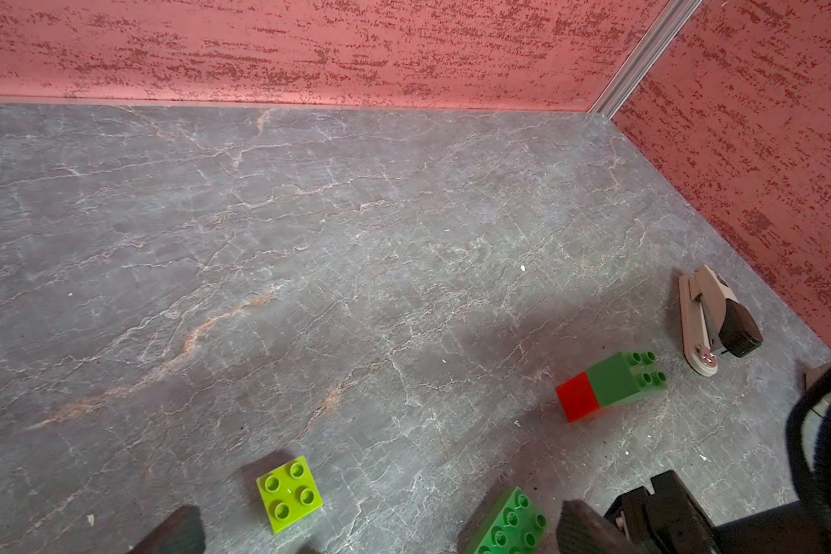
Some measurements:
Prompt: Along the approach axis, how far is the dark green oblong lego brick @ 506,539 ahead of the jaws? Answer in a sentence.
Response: Moving straight along its axis, the tool tip reaches the level of the dark green oblong lego brick @ 506,539 after 93 mm.

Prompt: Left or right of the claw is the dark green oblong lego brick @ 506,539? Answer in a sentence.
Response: Relative to the gripper, the dark green oblong lego brick @ 506,539 is on the right.

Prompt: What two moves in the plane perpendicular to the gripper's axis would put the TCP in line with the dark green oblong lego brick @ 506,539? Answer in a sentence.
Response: To center the dark green oblong lego brick @ 506,539 on the tool axis, the gripper moves 85 mm to the right and 150 mm down.

